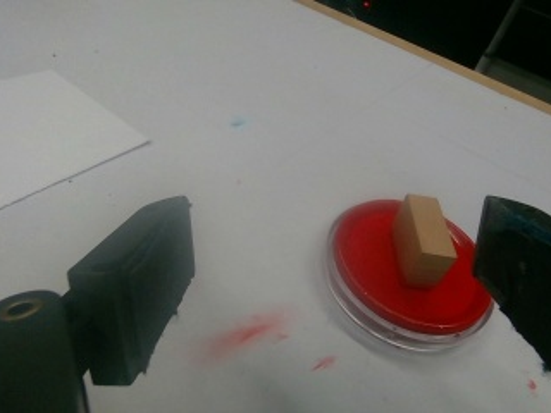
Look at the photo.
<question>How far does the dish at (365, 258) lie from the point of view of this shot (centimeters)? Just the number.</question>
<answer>16.5</answer>
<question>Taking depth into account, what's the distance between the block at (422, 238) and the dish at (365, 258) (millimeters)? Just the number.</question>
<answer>29</answer>
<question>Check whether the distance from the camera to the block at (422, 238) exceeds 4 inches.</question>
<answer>Yes.</answer>
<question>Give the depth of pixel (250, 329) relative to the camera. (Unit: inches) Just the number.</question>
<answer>5.9</answer>
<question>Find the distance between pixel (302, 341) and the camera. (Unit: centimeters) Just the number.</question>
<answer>15.0</answer>
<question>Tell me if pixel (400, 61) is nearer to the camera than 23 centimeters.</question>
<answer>No.</answer>
